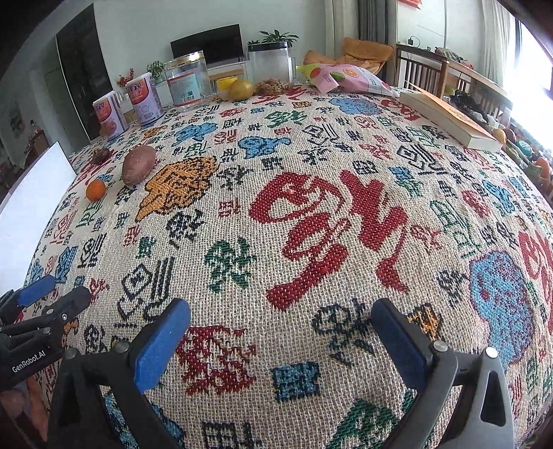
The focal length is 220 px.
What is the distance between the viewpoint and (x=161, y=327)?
78mm

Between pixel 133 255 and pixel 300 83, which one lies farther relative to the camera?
pixel 300 83

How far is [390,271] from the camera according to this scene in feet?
0.40

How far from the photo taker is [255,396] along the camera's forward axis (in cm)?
8.4

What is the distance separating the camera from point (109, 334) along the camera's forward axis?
10.6cm

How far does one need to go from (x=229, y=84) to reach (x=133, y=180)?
301 millimetres

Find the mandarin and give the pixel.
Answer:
(96, 189)

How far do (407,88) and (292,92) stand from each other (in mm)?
2033

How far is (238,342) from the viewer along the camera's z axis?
105 millimetres

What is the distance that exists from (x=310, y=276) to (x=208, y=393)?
93 millimetres

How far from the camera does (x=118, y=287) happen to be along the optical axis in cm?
13.2

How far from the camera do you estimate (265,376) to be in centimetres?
9.1

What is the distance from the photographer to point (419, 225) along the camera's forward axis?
0.14 m

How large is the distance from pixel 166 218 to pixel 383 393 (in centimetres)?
20.6

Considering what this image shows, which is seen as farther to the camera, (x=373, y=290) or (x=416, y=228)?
(x=416, y=228)

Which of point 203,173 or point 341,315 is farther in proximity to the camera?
point 203,173

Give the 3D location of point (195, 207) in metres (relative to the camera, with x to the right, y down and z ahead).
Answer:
(-0.072, -0.016, 0.180)

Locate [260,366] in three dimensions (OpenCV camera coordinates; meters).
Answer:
(-0.008, 0.074, 0.094)

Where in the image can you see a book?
[451, 116]
